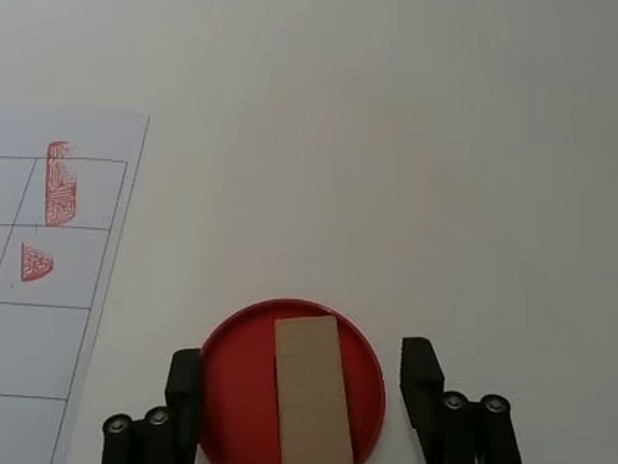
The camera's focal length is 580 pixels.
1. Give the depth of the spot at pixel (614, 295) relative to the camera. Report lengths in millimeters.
238 mm.
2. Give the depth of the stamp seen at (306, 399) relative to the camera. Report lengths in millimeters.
173 mm.
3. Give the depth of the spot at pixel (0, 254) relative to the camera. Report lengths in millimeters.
229 mm.
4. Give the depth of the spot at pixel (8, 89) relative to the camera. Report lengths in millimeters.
266 mm.
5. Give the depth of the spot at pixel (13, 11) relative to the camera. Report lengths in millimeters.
287 mm.
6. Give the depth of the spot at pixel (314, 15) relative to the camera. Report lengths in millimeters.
294 mm.
